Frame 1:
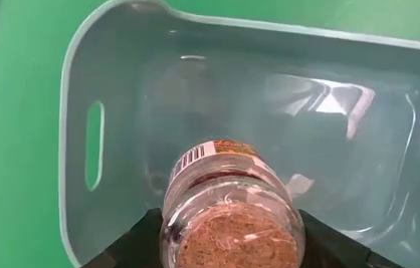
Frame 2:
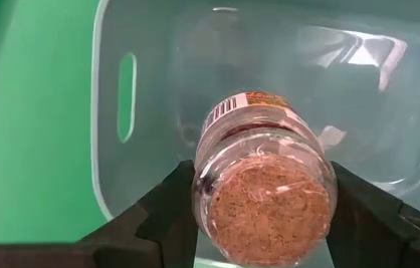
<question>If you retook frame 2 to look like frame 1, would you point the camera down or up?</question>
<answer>Up</answer>
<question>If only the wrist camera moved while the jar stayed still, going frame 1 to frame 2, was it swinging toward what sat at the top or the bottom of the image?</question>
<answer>The bottom</answer>
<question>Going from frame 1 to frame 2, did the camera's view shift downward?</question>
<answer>Yes</answer>
